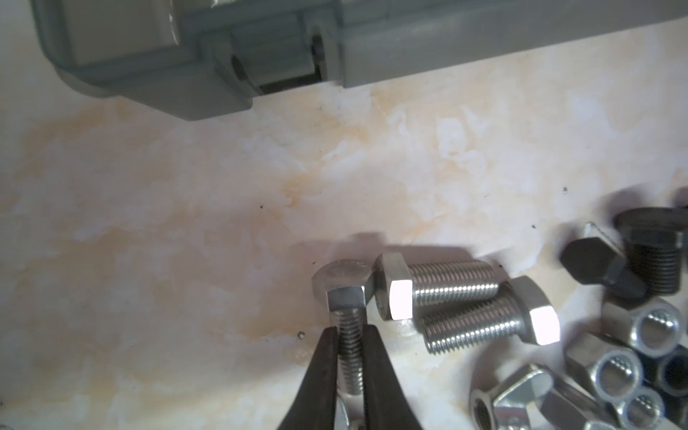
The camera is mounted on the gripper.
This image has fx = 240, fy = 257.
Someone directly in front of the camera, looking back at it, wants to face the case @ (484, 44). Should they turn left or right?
Left

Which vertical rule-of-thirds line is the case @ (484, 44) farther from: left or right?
Left

